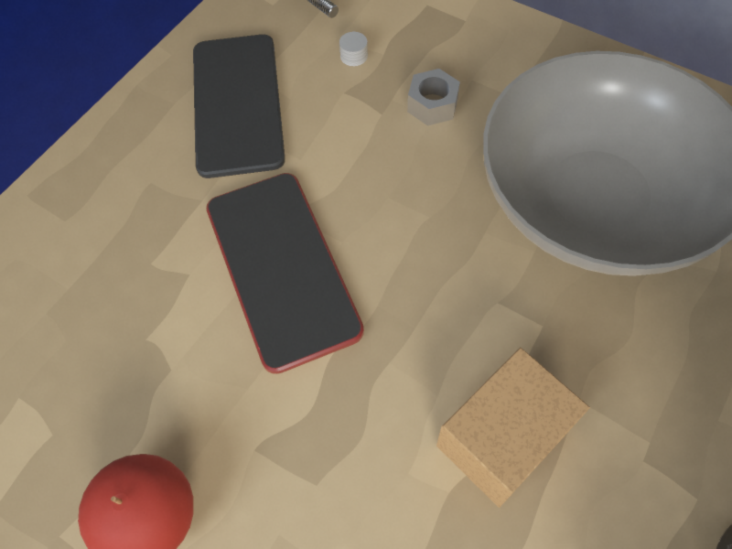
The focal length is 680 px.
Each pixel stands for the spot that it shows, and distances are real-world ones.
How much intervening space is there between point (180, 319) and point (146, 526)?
0.510ft

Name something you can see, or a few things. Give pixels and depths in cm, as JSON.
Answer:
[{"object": "cap", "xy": [353, 48], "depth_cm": 57.4}, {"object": "box", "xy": [510, 425], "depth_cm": 38.8}, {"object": "phone", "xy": [284, 274], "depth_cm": 48.5}]

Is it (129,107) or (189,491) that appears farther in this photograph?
(129,107)

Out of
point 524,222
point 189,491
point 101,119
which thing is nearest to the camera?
point 189,491

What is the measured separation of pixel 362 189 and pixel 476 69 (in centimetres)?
15.7

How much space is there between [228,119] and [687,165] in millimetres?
361

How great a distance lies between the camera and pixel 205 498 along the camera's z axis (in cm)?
42.2

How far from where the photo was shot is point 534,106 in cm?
52.7

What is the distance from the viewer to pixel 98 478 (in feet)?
1.245

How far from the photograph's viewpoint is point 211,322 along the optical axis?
478mm

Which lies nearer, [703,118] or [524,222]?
[524,222]

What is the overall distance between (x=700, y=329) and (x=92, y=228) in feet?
1.469

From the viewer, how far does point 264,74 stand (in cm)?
57.5

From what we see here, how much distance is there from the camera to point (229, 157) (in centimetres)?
53.5

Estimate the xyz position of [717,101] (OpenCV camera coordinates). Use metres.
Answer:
(0.256, -0.126, 0.492)

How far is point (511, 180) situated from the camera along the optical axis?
0.509m

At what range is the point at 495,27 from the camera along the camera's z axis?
60.4 centimetres

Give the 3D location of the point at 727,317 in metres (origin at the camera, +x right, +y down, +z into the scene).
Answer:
(0.250, 0.030, 0.468)
